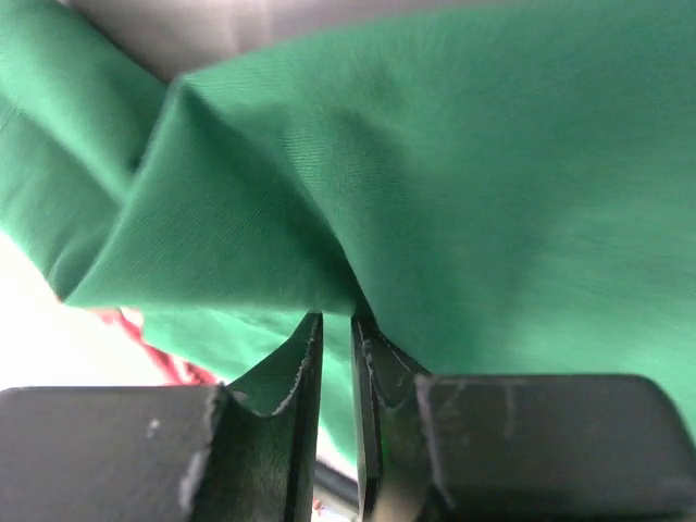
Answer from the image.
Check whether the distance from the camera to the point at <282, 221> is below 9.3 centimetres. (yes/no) No
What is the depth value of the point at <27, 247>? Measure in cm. 16.0 centimetres
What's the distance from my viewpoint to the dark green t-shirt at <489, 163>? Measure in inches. 3.6 inches
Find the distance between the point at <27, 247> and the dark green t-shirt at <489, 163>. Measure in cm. 16.8 centimetres
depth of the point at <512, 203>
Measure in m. 0.094 metres
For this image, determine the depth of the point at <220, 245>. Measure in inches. 5.1 inches
